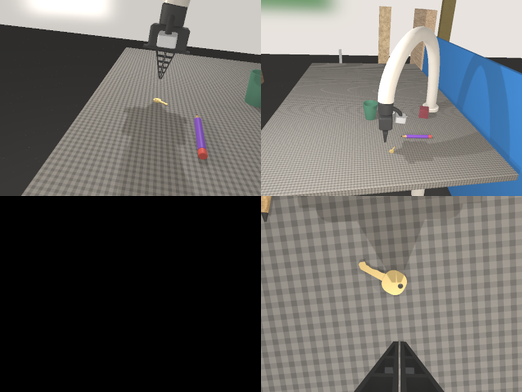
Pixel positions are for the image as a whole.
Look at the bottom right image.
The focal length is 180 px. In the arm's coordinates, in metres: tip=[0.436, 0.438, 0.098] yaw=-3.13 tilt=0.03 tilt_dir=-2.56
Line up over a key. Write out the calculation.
Key: pixel (387, 278)
Spot straight below the gripper: (397, 316)
Gap right in the image ≈ -0.008 m
Gap up in the image ≈ 0.031 m
Image right, in the arm's axes = (cos(yaw), sin(yaw)) = (cos(-3.13), sin(-3.13)) = (-1.000, -0.012)
Image up, in the arm's axes = (-sin(yaw), cos(yaw)) = (0.012, -1.000)
Move = gap right × image right + gap up × image up = -0.008 × (-1.000, -0.012) + 0.031 × (0.012, -1.000) = (0.008, -0.031) m
Target = tip + move = (0.436, 0.438) + (0.008, -0.031) = (0.444, 0.407) m
Distance to move = √(0.008² + (-0.031)²) = 0.032 m
Already lined up (within 0.02 m)? 0.032 ≥ 0.02, so no
